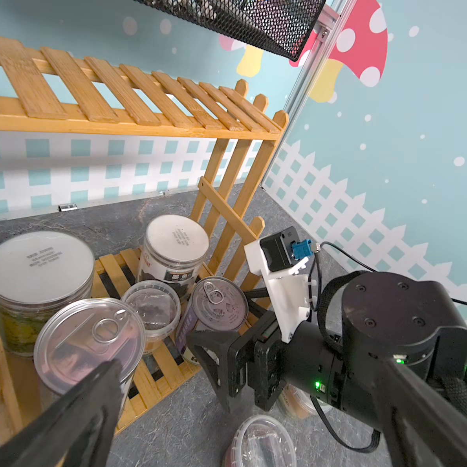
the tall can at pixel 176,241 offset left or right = 8.9 cm to the left.
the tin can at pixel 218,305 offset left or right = 3.2 cm to the left.
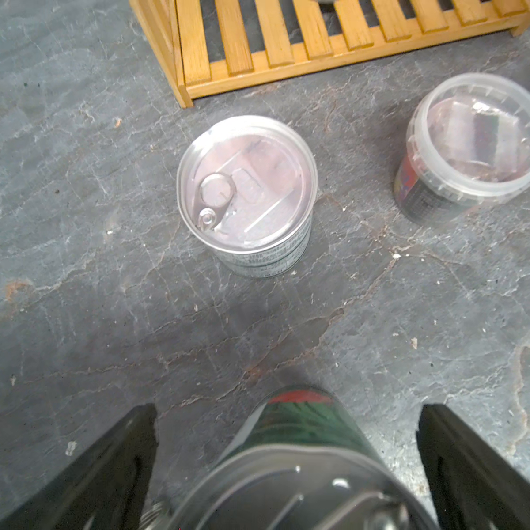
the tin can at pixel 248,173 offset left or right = 1.9 cm to the left.
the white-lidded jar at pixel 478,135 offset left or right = 10.6 cm to the right.
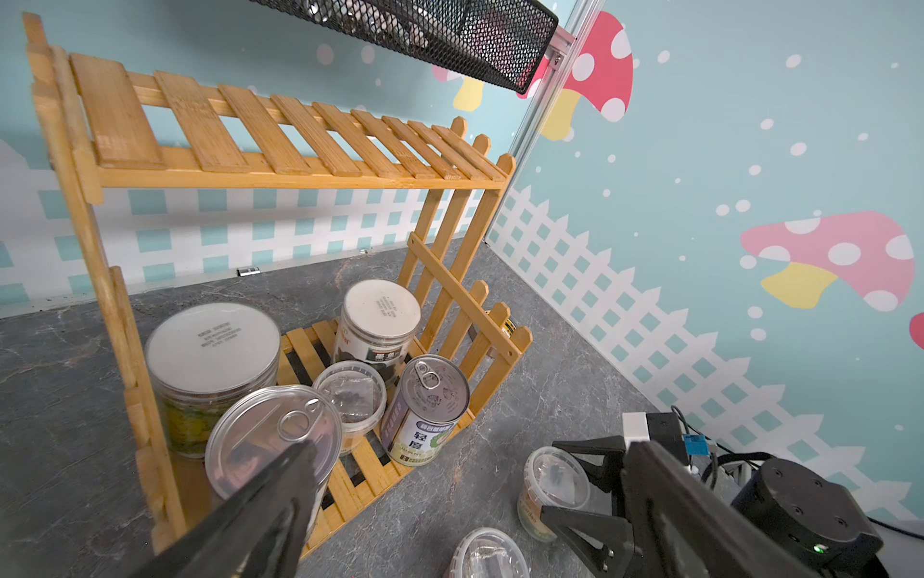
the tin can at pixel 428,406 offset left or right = 3.6 cm to the left.
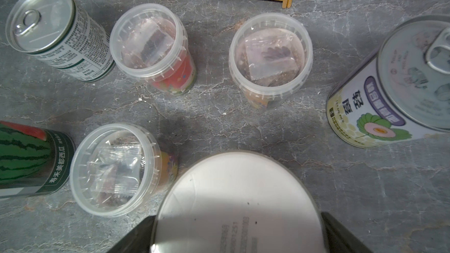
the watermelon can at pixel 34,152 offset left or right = 20.5 cm to the left.
